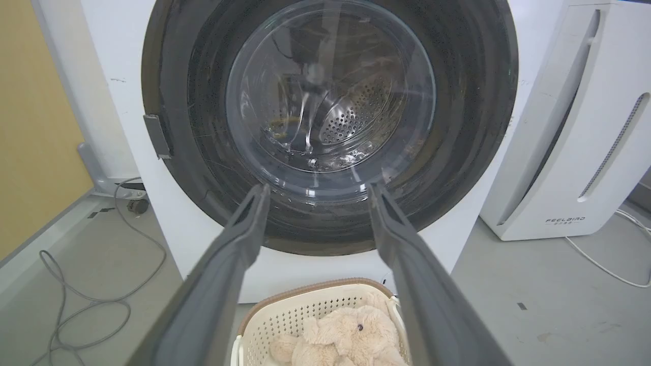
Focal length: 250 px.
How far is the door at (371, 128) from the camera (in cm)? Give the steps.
True size ~ 47.7 cm
Edge pixels: (157, 128), (506, 128)
Size in the image = 506 - 157 = 349 px
Depth = focal length * true size / size in the image = 250 * 47.7 / 349 = 34.2 cm
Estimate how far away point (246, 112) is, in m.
0.377
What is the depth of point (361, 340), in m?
0.402
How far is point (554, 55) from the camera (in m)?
0.573
